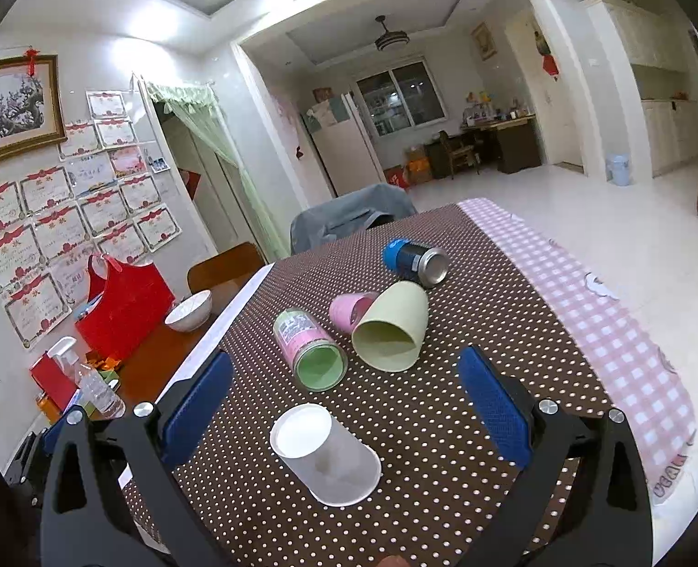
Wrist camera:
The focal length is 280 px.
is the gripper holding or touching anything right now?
No, it isn't holding or touching anything.

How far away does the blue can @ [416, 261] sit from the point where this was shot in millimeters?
426 mm.

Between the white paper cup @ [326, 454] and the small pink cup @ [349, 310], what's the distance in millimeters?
220 mm.

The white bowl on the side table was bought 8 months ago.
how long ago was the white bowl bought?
The white bowl was bought 8 months ago.

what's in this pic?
A gripper over a table with a brown polka-dot cloth, with several cups and cans lying on it in a home with certificates on the wall.

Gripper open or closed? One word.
Open

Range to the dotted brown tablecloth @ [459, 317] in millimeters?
357 mm.

